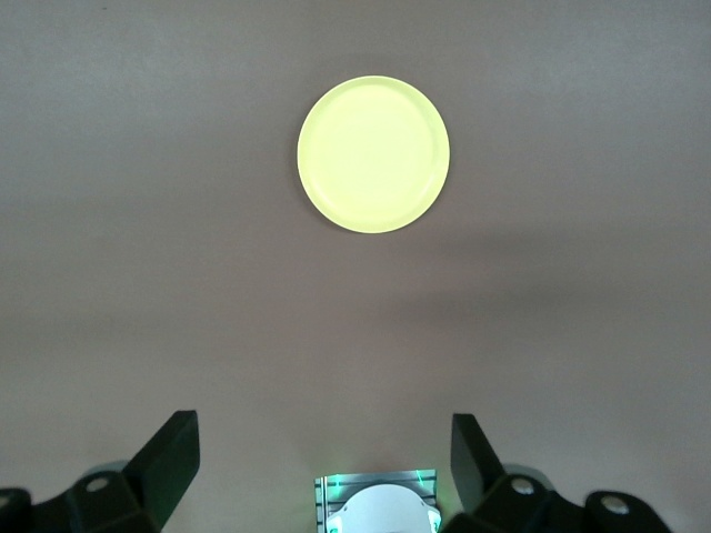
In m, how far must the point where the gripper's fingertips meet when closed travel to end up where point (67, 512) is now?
0.09

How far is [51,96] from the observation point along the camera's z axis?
1.607 ft

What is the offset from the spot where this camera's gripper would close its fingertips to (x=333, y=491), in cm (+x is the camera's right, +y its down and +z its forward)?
(-2.7, 28.5, 49.6)

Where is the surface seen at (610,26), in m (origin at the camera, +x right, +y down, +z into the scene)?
(0.300, -0.288, 0.507)

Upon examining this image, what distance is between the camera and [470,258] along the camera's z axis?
1.884 feet

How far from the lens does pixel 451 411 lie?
2.069ft

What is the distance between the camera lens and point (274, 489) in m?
0.65

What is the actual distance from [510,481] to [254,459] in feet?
1.99

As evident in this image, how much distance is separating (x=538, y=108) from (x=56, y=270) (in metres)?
0.64

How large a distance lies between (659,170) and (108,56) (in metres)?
0.69

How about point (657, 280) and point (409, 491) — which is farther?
point (409, 491)

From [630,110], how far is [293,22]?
426 millimetres

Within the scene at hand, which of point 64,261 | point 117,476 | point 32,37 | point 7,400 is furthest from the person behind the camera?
point 7,400

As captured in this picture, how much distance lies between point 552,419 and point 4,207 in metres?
0.80

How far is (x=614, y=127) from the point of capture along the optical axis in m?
0.54

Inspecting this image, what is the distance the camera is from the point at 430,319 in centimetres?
59.3

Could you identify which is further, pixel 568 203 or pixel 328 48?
pixel 568 203

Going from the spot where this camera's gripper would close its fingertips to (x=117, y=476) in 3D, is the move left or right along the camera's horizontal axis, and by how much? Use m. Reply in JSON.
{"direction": "left", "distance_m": 0.051}

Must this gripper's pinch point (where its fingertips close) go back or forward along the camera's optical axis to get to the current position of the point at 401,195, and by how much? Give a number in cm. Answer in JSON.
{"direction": "forward", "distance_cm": 38.1}

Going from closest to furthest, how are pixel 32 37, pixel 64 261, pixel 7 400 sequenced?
pixel 32 37, pixel 64 261, pixel 7 400

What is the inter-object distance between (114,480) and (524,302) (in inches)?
22.33

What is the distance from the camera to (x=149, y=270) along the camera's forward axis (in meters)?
0.55

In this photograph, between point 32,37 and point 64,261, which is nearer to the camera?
point 32,37

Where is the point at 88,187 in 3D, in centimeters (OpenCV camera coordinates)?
(-32.9, -9.9, 52.0)

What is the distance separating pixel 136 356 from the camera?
582 mm

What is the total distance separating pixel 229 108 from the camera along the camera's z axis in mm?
506

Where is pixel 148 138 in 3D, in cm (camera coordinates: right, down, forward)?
(-25.0, -15.5, 50.9)
